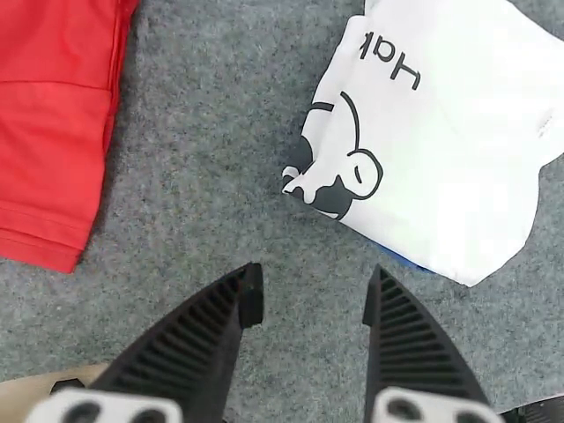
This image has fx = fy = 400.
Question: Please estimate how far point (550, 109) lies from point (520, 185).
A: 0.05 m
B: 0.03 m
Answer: A

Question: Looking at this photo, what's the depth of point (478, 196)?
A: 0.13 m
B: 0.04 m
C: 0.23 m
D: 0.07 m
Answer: C

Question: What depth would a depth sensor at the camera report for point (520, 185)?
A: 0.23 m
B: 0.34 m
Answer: A

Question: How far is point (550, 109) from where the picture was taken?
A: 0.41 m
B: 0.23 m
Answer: B

